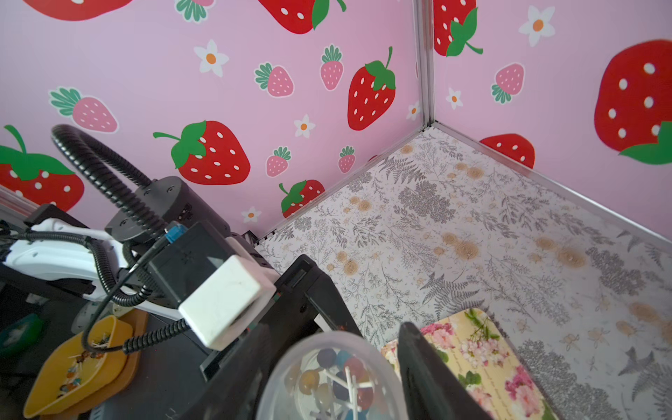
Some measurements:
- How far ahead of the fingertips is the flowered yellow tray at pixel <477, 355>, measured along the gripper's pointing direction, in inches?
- 7.8 inches along the approach axis.
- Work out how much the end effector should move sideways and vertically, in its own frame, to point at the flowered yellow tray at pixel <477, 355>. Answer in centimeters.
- Move 25.0 centimeters to the right and 31.1 centimeters down.
